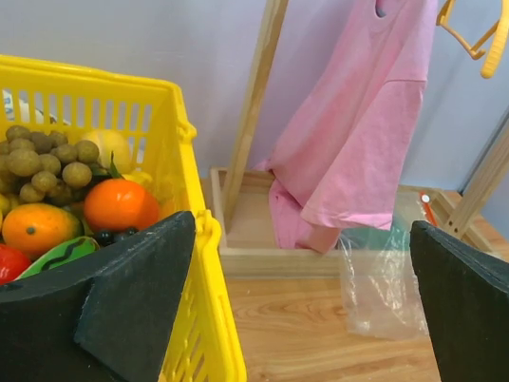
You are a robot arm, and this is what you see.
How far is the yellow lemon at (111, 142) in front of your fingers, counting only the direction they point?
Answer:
25.0 cm
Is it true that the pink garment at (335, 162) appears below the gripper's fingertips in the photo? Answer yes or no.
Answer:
no
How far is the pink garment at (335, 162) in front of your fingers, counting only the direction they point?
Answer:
20.4 cm
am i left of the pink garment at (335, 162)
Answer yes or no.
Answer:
yes
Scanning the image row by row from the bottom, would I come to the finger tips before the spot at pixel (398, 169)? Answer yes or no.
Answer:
yes
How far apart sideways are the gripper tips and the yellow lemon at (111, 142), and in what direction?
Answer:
left 24.8 cm
